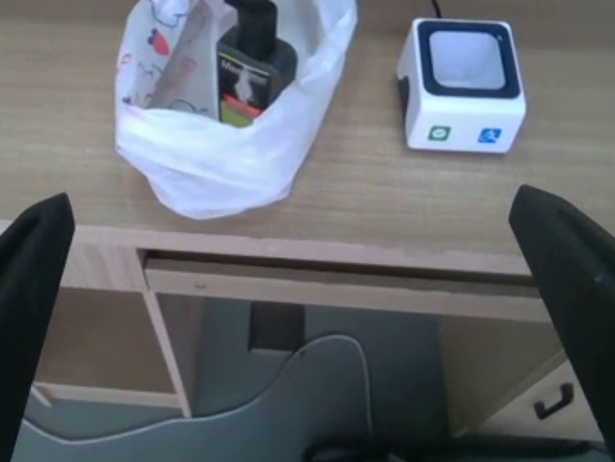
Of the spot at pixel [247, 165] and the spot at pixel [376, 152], the spot at pixel [376, 152] is lower.
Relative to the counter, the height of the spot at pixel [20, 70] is 0 millimeters.
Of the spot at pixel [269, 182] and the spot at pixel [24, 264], the spot at pixel [24, 264] is higher.
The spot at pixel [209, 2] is 18 millimeters above the counter.
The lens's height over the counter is 401 millimeters.
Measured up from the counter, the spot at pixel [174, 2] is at 45 millimeters.
